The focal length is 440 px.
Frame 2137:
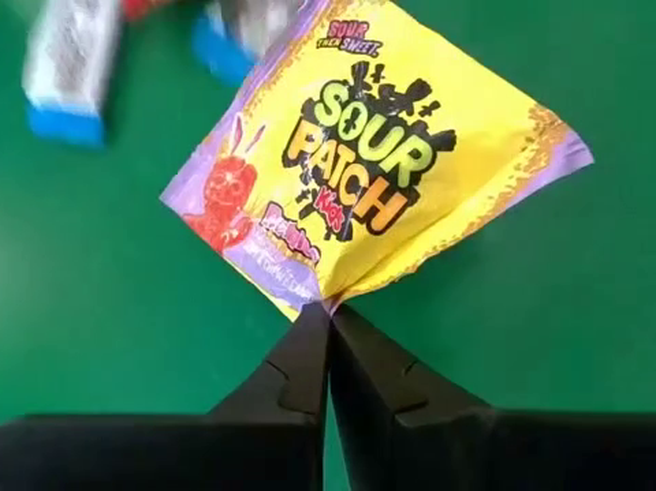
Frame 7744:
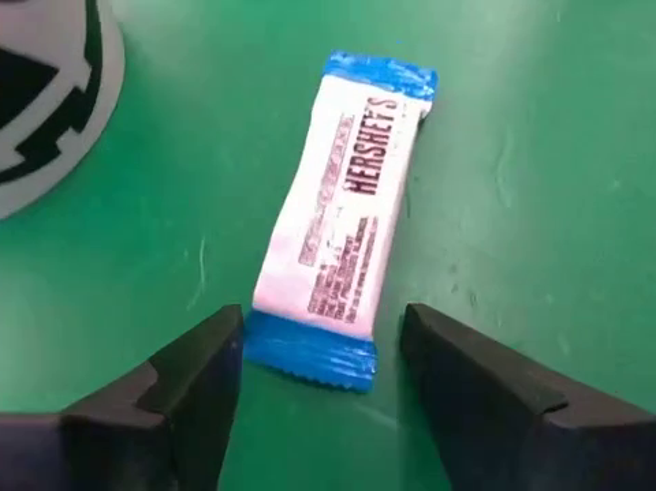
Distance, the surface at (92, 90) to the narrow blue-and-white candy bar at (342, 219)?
3.3 inches

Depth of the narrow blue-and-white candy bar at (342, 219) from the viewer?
4.3 inches

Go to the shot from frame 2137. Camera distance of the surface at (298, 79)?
4.5 inches

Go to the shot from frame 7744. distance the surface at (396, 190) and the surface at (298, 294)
1.4 inches

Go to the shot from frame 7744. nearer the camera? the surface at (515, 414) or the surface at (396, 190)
the surface at (515, 414)

